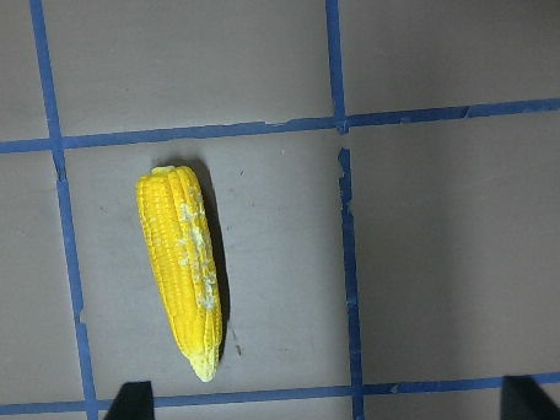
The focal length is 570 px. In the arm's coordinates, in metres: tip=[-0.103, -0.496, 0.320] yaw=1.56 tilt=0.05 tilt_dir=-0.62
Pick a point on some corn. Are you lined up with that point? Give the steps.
Corn: at (172, 216)
Going straight down, the gripper lands at: (305, 199)
Gap right in the picture ≈ -0.103 m
Gap up in the picture ≈ -0.005 m
Picture right, in the arm's axes = (cos(yaw), sin(yaw)) = (cos(1.56), sin(1.56)) = (0.011, 1.000)
Picture up, in the arm's axes = (-sin(yaw), cos(yaw)) = (-1.000, 0.011)
Move = gap right × picture right + gap up × picture up = -0.103 × (0.011, 1.000) + (-0.005) × (-1.000, 0.011) = (0.004, -0.103) m
New position = tip + move = (-0.103, -0.496) + (0.004, -0.103) = (-0.099, -0.599) m
Length of the move = √(0.004² + (-0.103)²) = 0.103 m
Lined up (within 0.02 m)? 0.103 ≥ 0.02, so no
